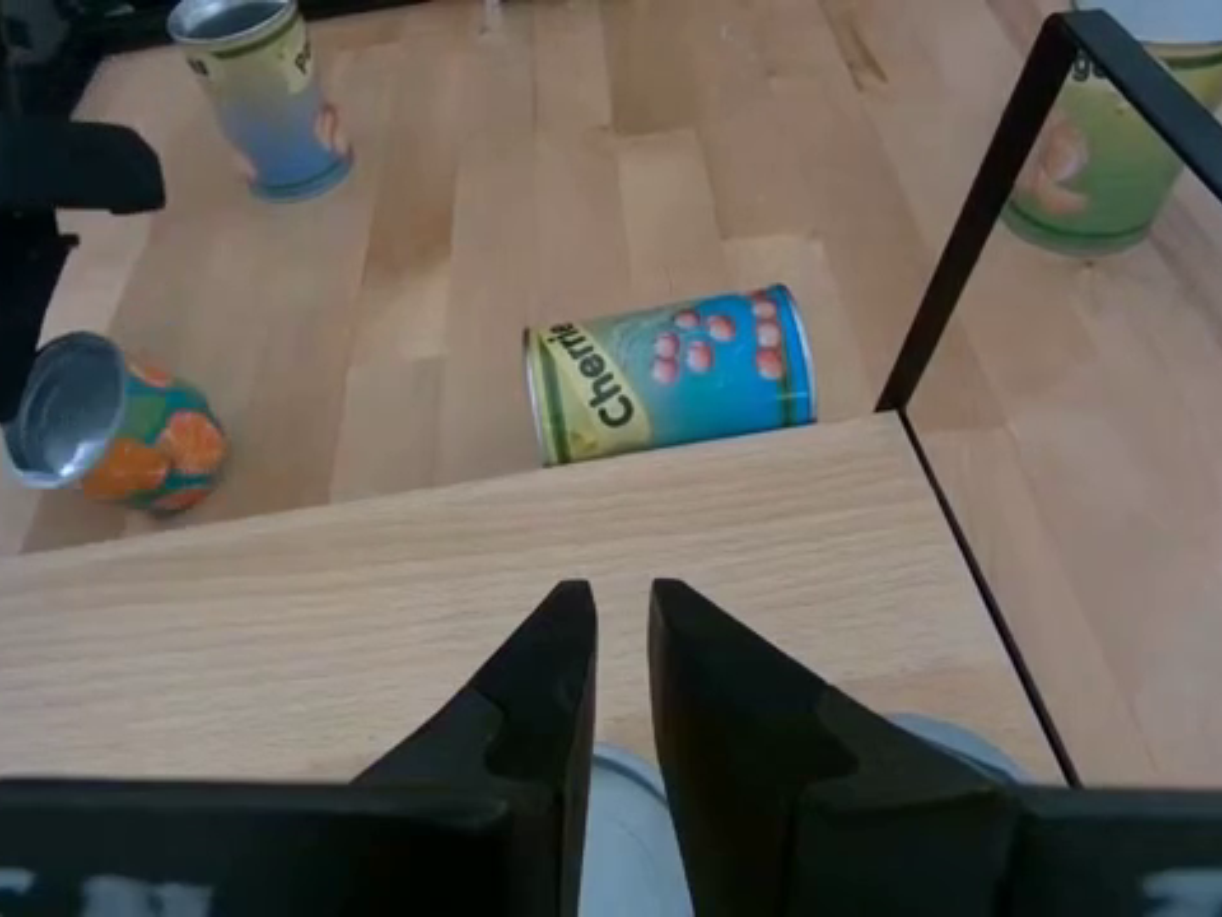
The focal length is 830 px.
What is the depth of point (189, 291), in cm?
45.2
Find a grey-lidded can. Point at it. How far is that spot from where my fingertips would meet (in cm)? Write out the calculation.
Where the fingertips would meet: pixel (615, 611), depth ≈ 11.0 cm
Grey-lidded can: pixel (240, 36), depth ≈ 41.3 cm
Ahead = object depth - fingertip depth = 41.3 - 11.0 = 30.3 cm
Right of the fingertips ≈ -16.1 cm
Down from the fingertips ≈ -23.6 cm
Straight-line distance = √(ahead² + right² + down²) = √(30.3² + (-16.1)² + (-23.6)²) = 41.6 cm
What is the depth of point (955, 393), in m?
0.340
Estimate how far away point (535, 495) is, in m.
0.288
